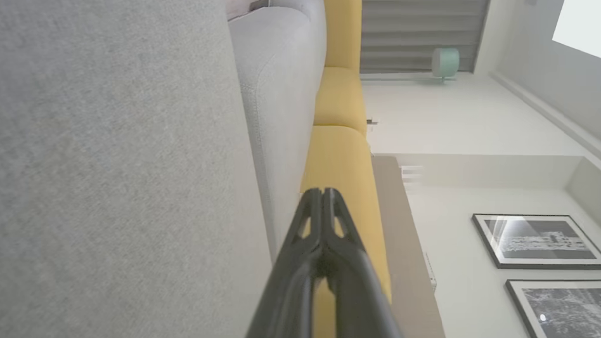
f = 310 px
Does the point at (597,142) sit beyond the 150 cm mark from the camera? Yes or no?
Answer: yes
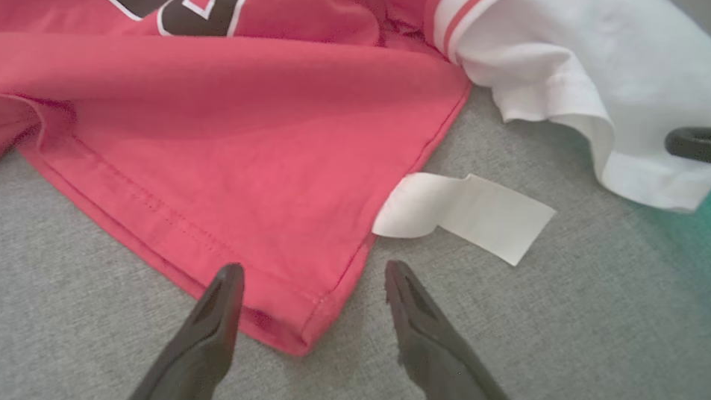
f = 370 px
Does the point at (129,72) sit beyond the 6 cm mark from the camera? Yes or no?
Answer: yes
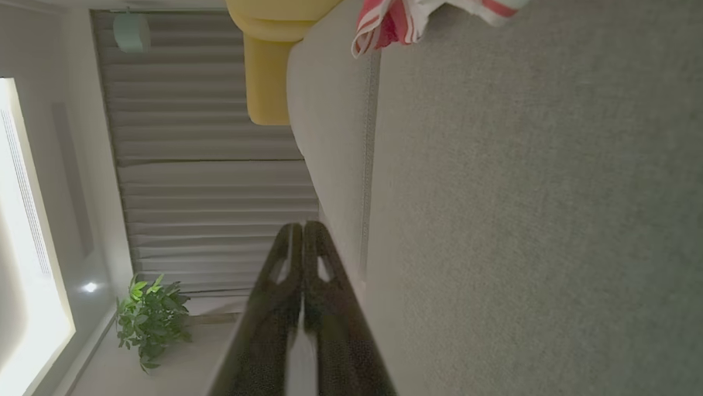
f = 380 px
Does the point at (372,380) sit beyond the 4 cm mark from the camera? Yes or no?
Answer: yes
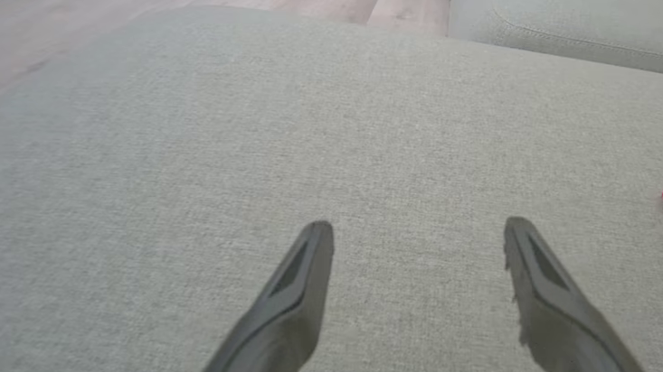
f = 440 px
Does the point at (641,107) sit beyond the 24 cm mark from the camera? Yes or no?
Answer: yes
